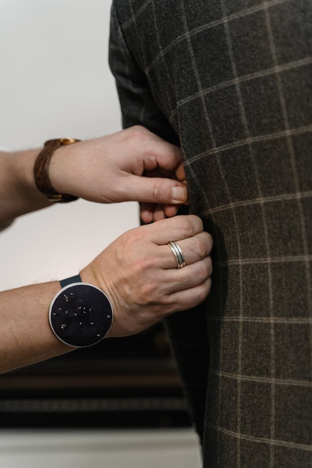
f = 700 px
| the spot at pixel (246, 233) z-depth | 46.3 centimeters |
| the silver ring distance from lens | 50.3 centimeters |
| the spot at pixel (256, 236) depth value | 45.7 centimeters |
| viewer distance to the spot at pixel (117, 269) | 51.6 centimeters |
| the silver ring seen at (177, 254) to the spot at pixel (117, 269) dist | 4.7 centimeters |
